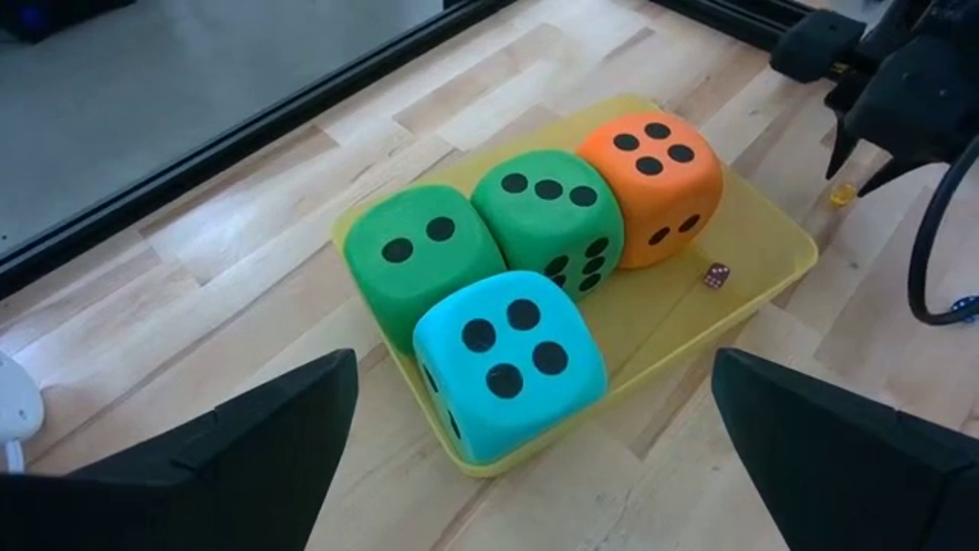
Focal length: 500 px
### How far must I translate sideways so my jaws align with the teal die at (511, 366)? Use millimeters. Roughly is fine.
left by 2

### How far left or right of the fingertips is the shallow yellow tray at (658, 316)? Use millimeters. Roughly is fine.
right by 104

### Approach-axis distance from fingertips to the shallow yellow tray at (658, 316), please. Use millimeters. Roughly is fine. Just the number.
221

### What distance is the tiny dark red die at (719, 273) from the robot's fingertips? Use millimeters. Roughly is fine. Just the number.
290

### Relative to the gripper, how far over to the left or right is the orange-red die at (650, 153)? Use millimeters. Roughly is fine.
right by 90

### tell me up or down in the wrist image to point at the orange-red die at (650, 153)
up

### Along the tool's pointing axis, how far past the tip is the orange-red die at (650, 153)? Use millimeters. Roughly is fine. Just the number.
230

### What vertical correction in the tool frame aligns the tool tip with the teal die at (511, 366)? Use millimeters. Roughly is fine.
down by 63

